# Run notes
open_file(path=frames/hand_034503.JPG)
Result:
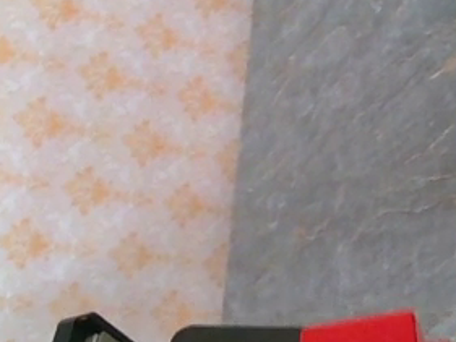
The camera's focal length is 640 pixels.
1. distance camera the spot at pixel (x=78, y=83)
32.0 inches
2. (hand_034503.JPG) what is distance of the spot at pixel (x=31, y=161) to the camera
30.8 inches
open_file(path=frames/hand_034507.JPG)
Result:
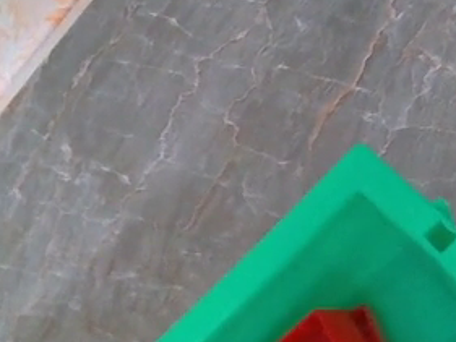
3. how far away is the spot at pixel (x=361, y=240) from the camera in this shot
7.4 inches
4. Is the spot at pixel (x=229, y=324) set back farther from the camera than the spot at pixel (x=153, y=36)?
no
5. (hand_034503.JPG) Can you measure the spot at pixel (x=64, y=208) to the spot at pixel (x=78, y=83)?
6.0 inches
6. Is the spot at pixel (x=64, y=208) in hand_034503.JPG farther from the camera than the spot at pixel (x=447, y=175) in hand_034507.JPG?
yes
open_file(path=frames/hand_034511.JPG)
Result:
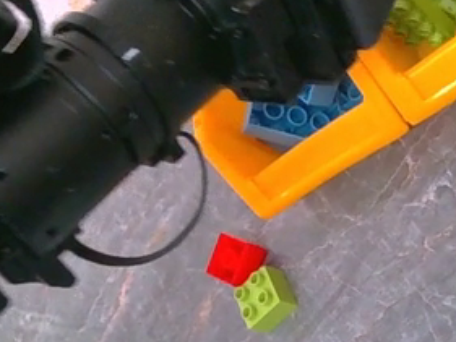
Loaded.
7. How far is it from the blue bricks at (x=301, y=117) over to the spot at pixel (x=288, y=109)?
0.4 inches
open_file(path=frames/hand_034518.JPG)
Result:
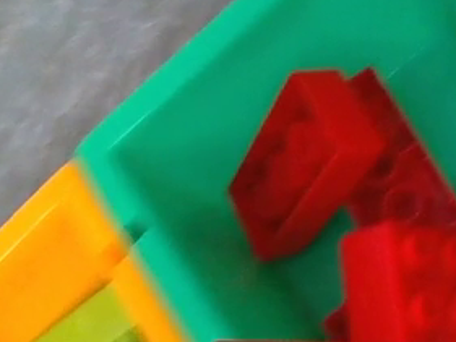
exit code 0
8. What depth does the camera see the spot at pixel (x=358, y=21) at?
7.7 inches
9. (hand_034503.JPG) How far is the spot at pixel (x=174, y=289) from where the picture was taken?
32.6 inches
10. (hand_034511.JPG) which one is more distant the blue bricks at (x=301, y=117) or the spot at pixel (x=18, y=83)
the blue bricks at (x=301, y=117)
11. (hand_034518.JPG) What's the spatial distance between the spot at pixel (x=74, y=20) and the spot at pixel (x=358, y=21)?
6.9 inches
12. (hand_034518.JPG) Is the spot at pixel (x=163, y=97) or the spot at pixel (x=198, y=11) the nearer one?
the spot at pixel (x=163, y=97)
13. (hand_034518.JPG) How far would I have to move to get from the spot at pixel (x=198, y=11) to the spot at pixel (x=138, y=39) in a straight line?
1.3 inches
